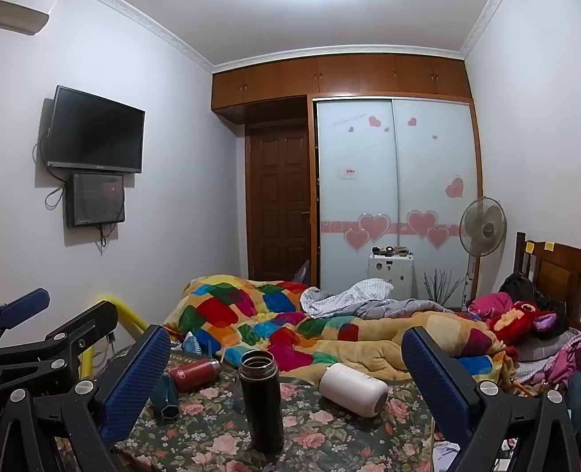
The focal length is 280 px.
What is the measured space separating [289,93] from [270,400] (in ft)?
8.539

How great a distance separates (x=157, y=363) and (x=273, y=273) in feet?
10.586

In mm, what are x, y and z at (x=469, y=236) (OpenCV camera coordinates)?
(1268, -15, 1661)

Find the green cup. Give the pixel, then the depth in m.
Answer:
[167, 396], 0.475 m

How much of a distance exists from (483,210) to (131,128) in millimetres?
2454

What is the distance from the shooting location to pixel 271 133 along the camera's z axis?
3.157 meters

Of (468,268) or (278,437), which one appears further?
(468,268)

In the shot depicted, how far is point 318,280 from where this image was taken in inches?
100.18

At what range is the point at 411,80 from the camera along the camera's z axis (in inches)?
82.44

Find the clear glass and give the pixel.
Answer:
(232, 379)

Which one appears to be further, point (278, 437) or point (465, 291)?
point (465, 291)

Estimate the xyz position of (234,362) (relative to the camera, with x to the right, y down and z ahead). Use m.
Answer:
(-0.190, 0.429, 0.855)

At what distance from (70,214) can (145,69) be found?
1253 mm

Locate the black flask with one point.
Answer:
[262, 403]

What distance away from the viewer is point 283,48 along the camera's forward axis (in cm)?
225.0

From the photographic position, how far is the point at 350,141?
2356mm

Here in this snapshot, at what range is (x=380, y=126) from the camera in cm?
226.6

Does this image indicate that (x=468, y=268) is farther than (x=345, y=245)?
No

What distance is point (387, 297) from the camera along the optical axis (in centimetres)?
132.2

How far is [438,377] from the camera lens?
0.086m
